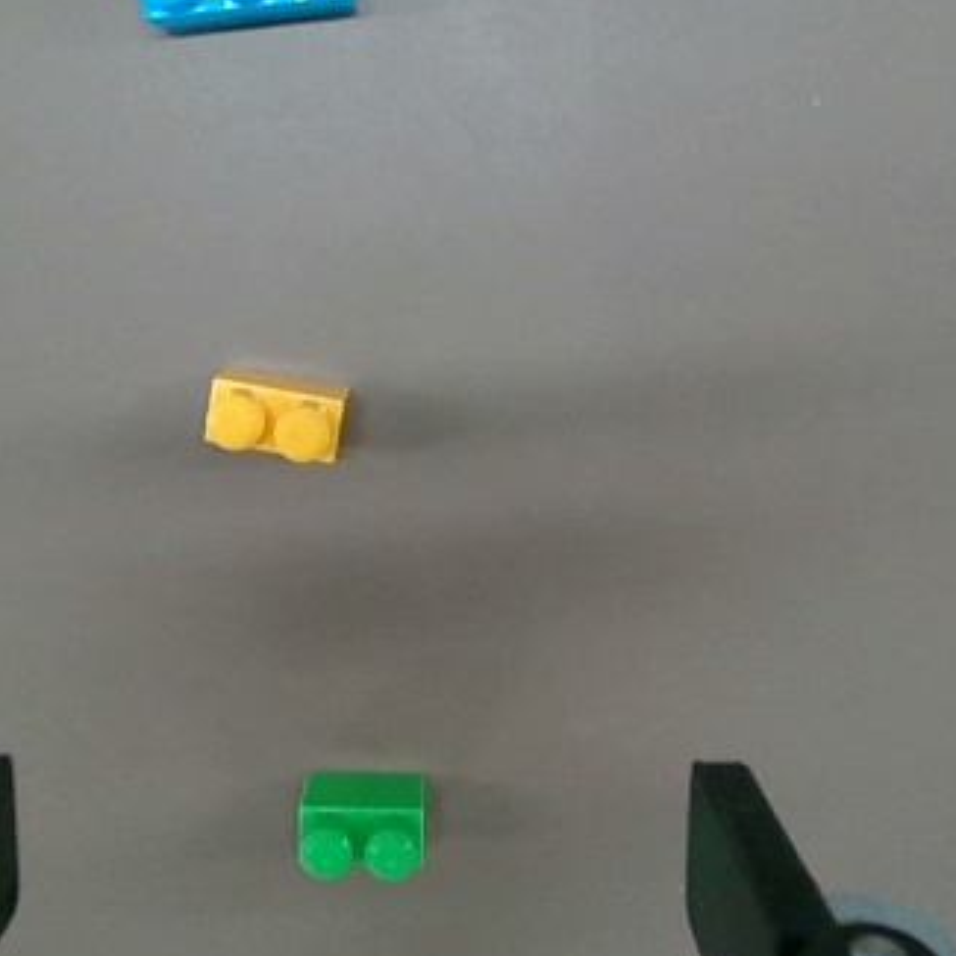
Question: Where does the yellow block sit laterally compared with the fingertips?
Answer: About 6.9 centimetres to the left, I think.

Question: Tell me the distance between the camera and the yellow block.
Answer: Approximately 52.9 centimetres.

